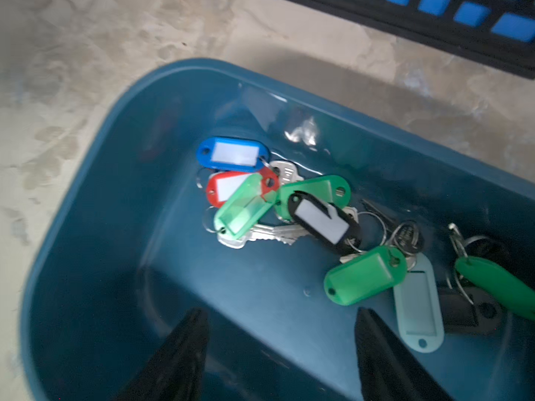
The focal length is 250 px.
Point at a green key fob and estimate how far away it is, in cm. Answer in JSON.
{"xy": [246, 206], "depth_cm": 16.5}
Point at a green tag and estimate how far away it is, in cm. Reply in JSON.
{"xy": [373, 272], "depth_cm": 14.3}
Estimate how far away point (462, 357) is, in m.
0.141
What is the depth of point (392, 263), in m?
0.142
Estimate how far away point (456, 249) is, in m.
0.141
